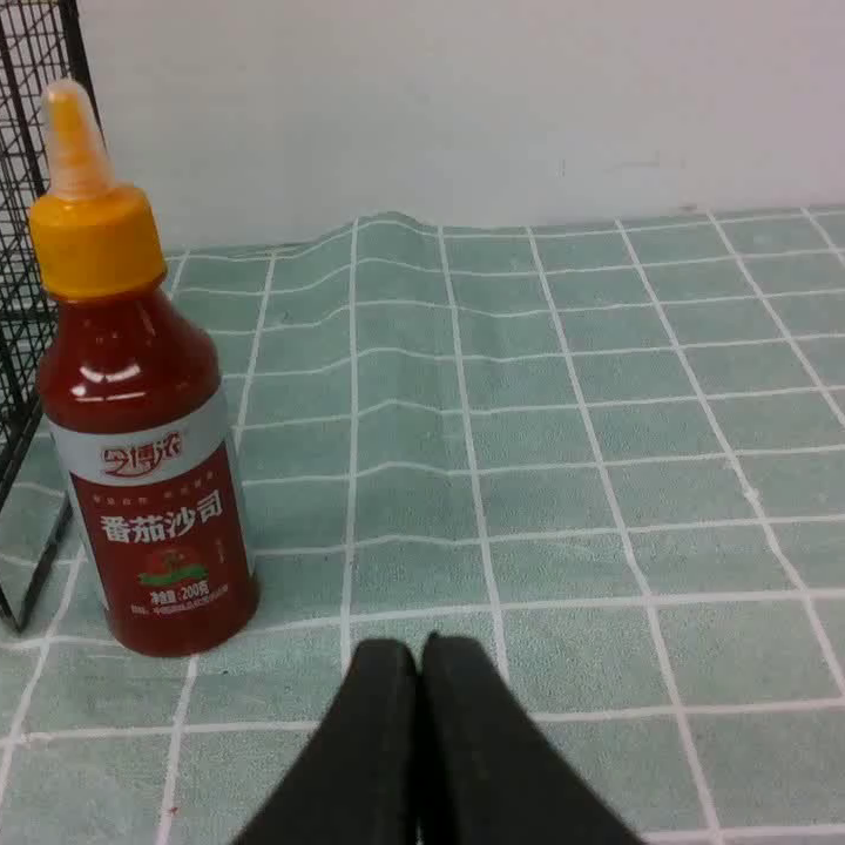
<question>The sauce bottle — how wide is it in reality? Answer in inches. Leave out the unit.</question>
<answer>1.9</answer>
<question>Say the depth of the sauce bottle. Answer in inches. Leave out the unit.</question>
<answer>11.3</answer>
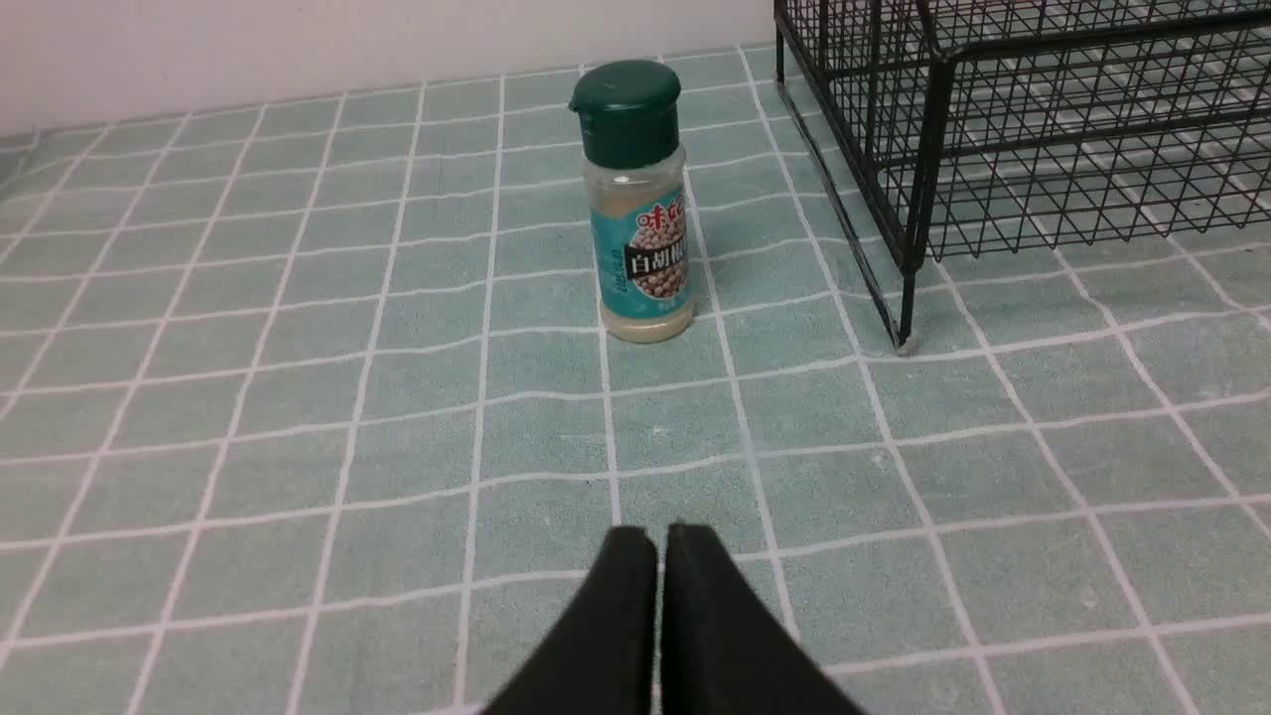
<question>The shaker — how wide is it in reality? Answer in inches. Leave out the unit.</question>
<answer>1.4</answer>
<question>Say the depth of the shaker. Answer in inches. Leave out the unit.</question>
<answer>12.5</answer>
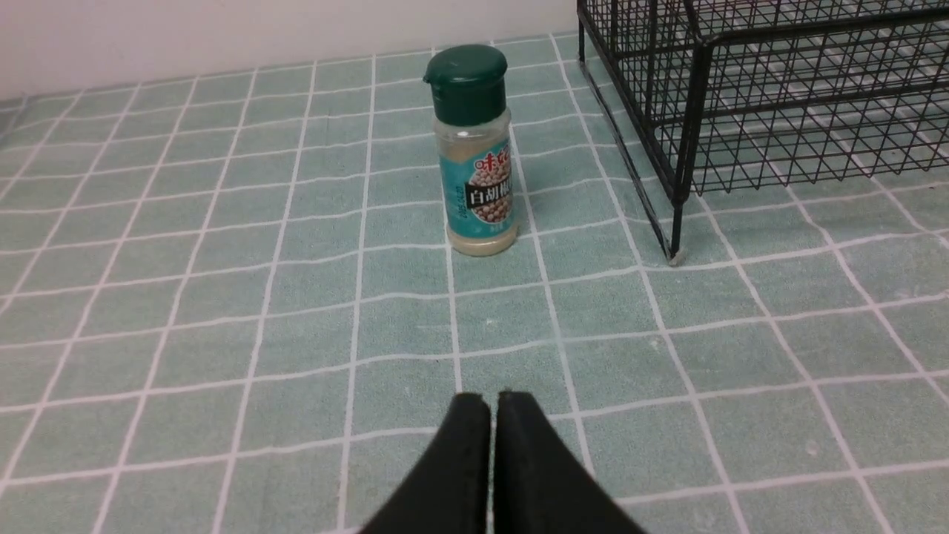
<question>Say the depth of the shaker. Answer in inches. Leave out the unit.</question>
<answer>12.4</answer>
